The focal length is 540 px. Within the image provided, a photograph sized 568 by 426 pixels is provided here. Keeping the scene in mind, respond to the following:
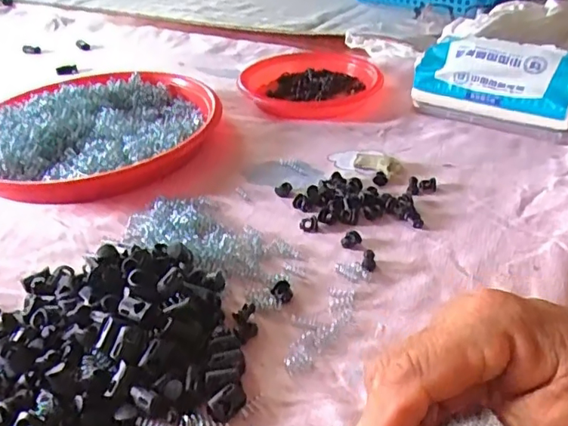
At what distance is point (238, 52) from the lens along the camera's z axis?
2.645ft

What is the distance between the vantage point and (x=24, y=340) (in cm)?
31.3

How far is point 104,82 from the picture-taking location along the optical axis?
0.633 meters

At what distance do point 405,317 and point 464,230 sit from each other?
0.108m

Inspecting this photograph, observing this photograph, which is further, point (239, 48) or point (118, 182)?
point (239, 48)

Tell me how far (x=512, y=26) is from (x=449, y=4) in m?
0.252

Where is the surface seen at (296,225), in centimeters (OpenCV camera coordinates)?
(1.0, 1.0, 42.3)

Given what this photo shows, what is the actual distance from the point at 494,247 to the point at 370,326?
120mm

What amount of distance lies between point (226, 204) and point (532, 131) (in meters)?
0.323

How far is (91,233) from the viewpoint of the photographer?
0.428m

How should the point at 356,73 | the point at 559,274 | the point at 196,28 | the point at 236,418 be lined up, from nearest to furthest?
1. the point at 236,418
2. the point at 559,274
3. the point at 356,73
4. the point at 196,28

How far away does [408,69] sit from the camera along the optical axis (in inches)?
28.32

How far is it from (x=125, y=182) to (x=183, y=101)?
181mm

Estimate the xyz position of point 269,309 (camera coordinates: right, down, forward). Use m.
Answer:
(-0.009, 0.061, 0.344)

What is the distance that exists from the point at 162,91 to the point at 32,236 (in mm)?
266

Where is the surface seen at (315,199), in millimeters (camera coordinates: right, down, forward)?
(26, -11, 444)

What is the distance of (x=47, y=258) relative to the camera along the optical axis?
40.1 cm

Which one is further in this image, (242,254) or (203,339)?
(242,254)

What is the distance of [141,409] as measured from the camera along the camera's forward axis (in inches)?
10.96

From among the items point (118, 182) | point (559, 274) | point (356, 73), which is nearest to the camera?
point (559, 274)

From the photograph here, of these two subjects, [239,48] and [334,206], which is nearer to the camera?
[334,206]

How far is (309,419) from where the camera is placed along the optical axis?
0.918 ft

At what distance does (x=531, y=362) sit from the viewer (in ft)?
0.621
